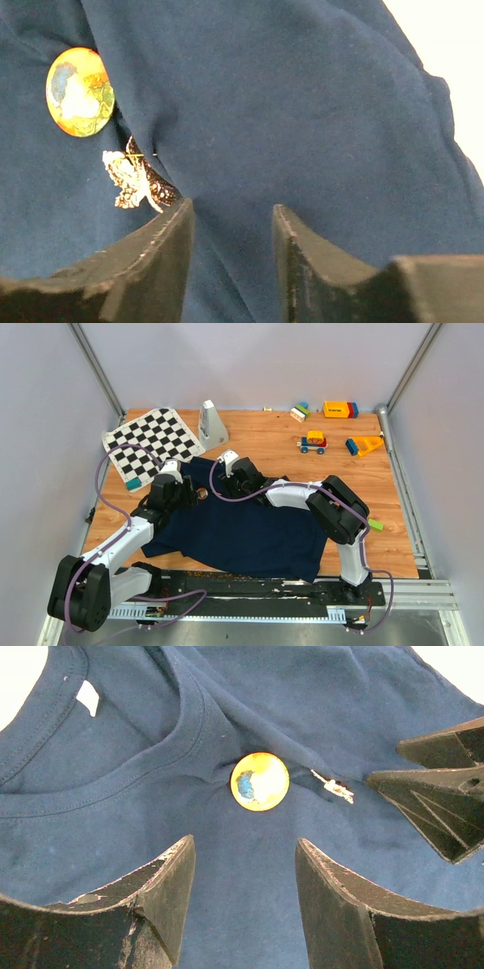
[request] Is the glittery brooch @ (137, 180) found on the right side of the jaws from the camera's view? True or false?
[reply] false
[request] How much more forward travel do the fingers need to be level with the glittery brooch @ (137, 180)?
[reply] around 10 millimetres
